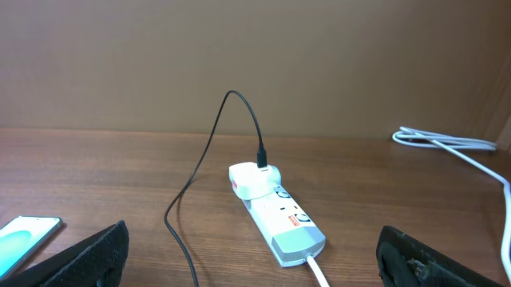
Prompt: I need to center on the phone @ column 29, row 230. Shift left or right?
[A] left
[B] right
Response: A

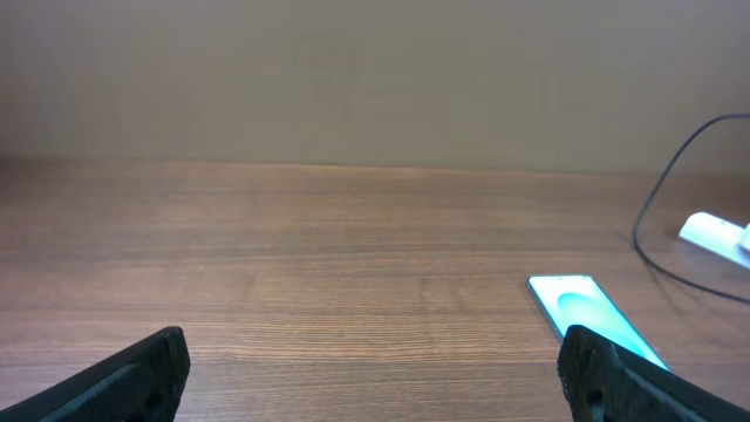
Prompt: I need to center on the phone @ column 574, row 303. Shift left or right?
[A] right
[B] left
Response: A

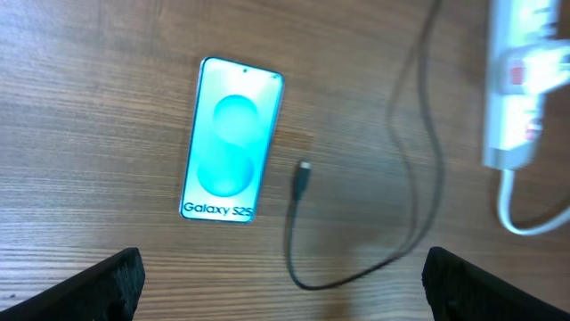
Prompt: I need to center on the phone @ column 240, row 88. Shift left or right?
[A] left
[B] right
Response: A

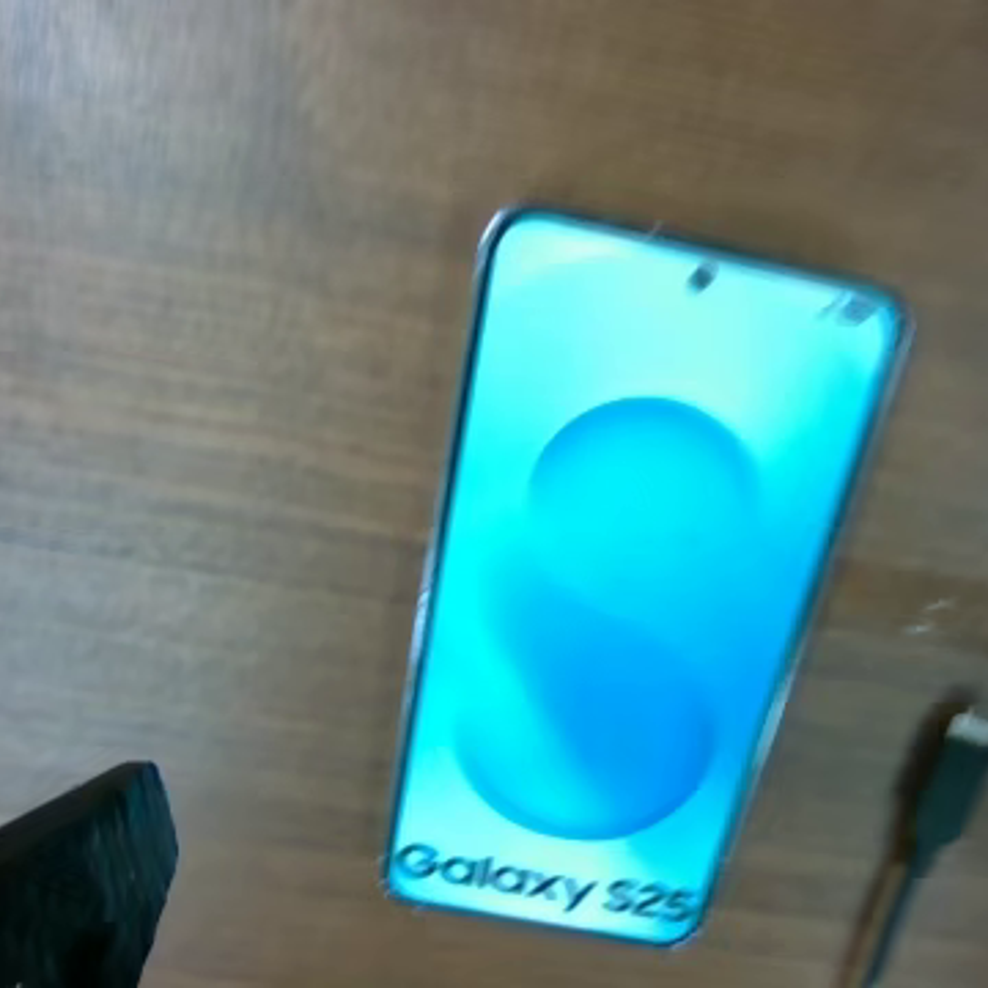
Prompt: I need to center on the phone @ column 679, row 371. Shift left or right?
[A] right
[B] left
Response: A

